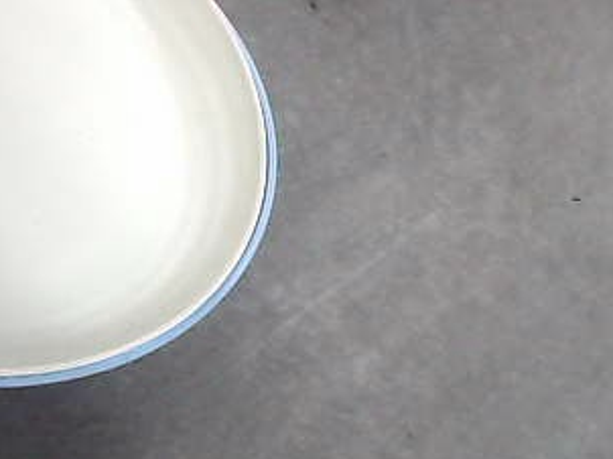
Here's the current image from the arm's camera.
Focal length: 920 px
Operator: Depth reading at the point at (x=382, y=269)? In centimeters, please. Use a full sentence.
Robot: Seen from the camera, the point at (x=382, y=269) lies at a depth of 38.3 centimeters.
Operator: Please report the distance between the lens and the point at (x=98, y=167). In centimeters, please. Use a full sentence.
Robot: The point at (x=98, y=167) has a depth from the camera of 33.3 centimeters.
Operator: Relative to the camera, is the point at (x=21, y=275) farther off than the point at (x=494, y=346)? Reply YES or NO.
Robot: NO
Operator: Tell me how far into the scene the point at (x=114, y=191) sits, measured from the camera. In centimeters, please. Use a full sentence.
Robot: The distance from the camera to the point at (x=114, y=191) comes out to 33.0 centimeters.
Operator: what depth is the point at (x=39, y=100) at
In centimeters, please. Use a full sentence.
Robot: The distance from the camera to the point at (x=39, y=100) is 33.5 centimeters.
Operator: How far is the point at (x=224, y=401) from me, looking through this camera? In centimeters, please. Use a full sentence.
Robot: Looking through the camera, the point at (x=224, y=401) is about 33.2 centimeters away.
